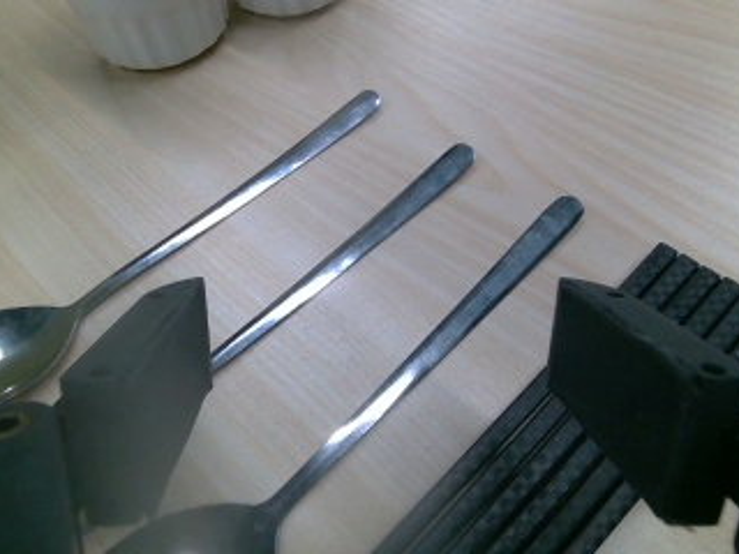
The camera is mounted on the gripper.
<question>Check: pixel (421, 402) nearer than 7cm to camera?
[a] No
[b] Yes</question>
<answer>a</answer>
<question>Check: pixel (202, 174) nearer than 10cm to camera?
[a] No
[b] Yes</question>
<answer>a</answer>
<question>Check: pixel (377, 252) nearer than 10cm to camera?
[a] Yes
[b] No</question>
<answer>b</answer>
